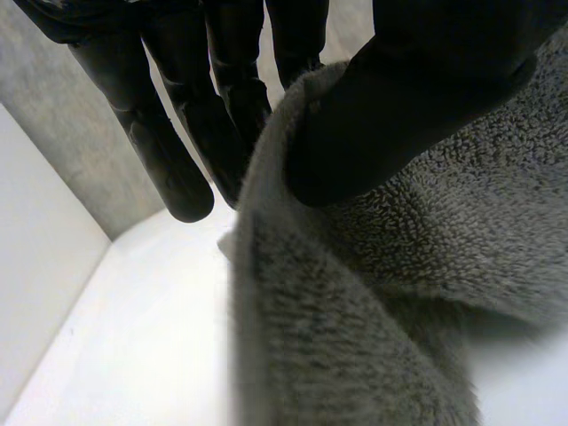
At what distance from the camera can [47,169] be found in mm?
605

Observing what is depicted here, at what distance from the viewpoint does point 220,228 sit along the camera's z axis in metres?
0.46

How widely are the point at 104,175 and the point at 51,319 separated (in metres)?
0.31

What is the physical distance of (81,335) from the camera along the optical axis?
1.272 ft

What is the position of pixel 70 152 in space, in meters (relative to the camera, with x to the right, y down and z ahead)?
(-0.389, -0.116, 0.628)

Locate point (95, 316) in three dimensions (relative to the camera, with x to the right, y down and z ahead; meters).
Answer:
(-0.227, 0.120, 0.414)

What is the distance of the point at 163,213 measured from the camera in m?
0.67

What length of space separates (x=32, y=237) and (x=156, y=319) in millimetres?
284

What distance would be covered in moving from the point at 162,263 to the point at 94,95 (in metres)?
0.36

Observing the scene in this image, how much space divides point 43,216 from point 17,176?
72mm

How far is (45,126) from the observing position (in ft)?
1.99

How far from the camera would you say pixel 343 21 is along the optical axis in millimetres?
655

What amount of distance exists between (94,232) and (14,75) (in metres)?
0.29

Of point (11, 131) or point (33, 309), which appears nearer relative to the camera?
point (33, 309)

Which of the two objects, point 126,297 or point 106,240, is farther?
point 106,240

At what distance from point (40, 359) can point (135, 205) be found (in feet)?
1.14

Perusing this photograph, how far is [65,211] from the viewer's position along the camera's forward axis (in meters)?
0.59

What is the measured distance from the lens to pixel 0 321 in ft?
1.23

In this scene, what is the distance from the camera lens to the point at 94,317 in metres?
0.41

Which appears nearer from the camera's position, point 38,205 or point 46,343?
point 46,343

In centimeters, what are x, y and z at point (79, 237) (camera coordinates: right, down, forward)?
(-34.6, 3.6, 58.4)
